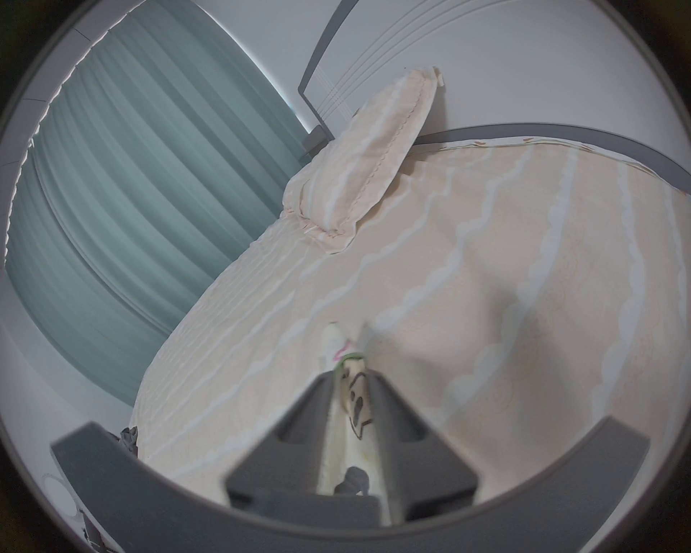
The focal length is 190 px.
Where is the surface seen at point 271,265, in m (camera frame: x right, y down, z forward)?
(-0.169, -0.026, 0.415)

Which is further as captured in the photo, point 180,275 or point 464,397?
point 180,275

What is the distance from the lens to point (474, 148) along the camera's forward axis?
0.269 m

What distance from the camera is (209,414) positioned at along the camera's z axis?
195mm

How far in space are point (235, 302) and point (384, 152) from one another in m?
0.459

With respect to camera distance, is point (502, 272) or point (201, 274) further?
point (201, 274)

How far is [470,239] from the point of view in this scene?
0.151 metres

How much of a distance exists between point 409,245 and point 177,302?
1.561 m

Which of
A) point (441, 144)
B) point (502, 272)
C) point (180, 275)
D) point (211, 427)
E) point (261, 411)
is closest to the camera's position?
point (502, 272)

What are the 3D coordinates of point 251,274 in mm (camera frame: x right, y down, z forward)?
(-259, -8, 483)

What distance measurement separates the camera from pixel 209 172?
0.862 meters

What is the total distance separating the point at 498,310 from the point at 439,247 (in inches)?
3.40

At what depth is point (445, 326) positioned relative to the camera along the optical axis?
12.1 centimetres

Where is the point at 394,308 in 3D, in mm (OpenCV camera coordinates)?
(43, 27, 155)

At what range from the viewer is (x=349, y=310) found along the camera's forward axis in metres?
0.182

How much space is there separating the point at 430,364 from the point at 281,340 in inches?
6.68

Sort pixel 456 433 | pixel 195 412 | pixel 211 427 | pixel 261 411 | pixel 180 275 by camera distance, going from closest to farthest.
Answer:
pixel 456 433
pixel 261 411
pixel 211 427
pixel 195 412
pixel 180 275

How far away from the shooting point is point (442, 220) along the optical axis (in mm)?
190

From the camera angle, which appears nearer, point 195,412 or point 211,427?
point 211,427

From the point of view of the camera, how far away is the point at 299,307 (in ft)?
0.765

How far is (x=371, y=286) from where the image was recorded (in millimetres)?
188

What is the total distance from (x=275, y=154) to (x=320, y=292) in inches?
47.26

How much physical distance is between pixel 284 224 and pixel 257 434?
1.943 feet
